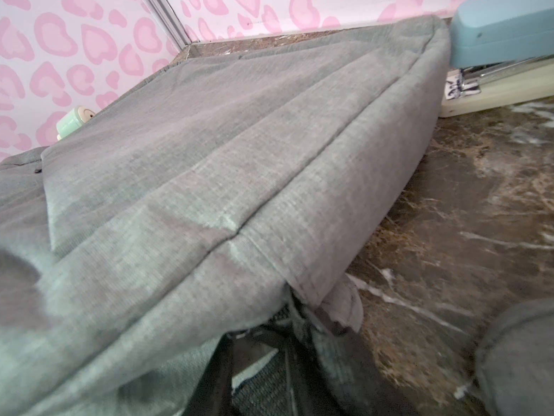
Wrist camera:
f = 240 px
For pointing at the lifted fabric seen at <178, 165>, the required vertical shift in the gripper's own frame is up.
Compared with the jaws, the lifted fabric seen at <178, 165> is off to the left.
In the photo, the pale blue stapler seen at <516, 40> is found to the right of the gripper.
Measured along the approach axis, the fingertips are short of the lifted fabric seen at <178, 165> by 4 centimeters.
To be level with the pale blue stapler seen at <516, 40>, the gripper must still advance 12 centimeters.
